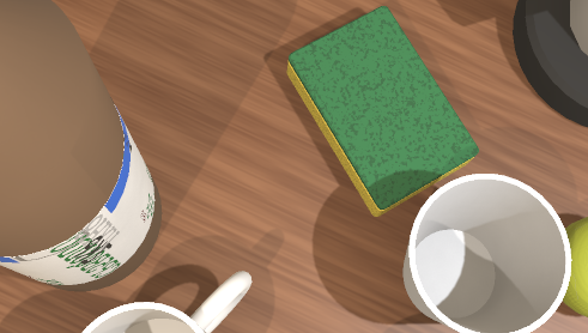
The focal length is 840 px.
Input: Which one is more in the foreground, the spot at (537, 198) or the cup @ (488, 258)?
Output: spot at (537, 198)
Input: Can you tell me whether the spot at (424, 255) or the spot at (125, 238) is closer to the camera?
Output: spot at (125, 238)
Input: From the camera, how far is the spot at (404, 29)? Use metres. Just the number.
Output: 0.543
